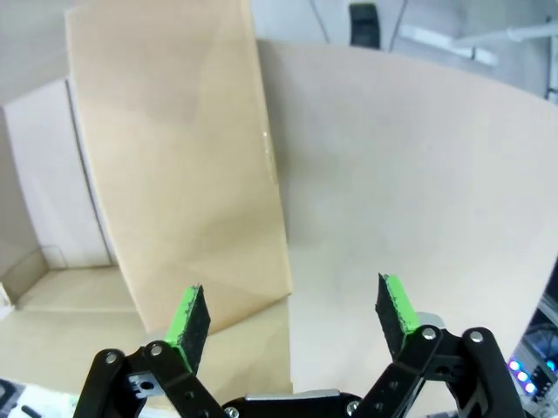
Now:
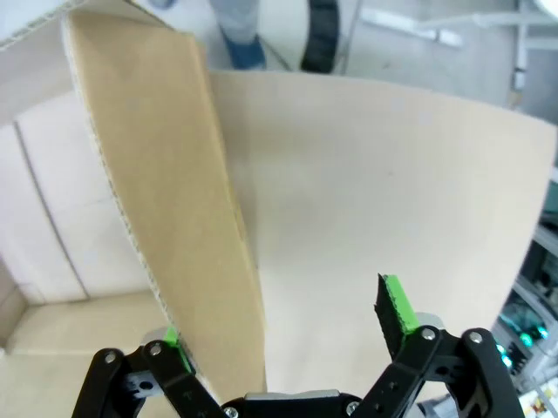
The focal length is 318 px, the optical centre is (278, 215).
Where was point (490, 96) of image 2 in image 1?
hidden
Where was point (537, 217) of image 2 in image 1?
out of view
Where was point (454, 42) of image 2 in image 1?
[490, 61]
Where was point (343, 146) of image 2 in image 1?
[382, 119]
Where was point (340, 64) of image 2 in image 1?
hidden
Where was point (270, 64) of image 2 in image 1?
hidden
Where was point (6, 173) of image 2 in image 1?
[47, 129]
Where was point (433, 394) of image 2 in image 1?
hidden
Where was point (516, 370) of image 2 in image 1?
[540, 395]
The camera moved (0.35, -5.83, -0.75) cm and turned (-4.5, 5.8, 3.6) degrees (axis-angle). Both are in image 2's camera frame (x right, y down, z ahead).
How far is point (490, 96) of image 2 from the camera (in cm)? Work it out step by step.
Match in image 1: hidden, so can't triangulate
Estimated depth ≈ 114.9 cm
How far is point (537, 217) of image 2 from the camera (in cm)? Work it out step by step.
Match in image 1: out of view, so can't triangulate
Estimated depth ≈ 38.4 cm
